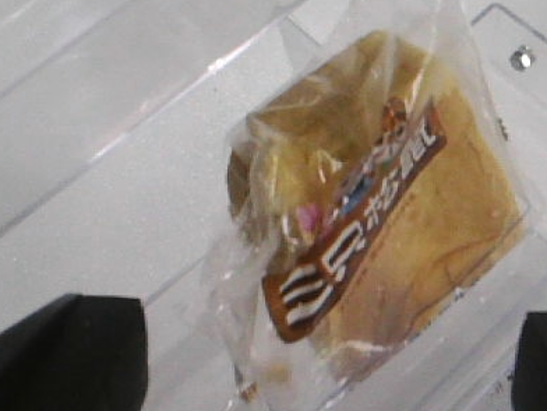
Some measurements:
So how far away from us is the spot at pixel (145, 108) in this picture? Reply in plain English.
Seen from the camera, the spot at pixel (145, 108) lies at a depth of 0.157 m.
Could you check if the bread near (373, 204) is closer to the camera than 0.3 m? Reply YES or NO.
YES
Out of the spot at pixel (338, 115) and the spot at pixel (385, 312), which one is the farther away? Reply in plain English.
Looking at the spot at pixel (338, 115) and the spot at pixel (385, 312), the one further back is the spot at pixel (385, 312).
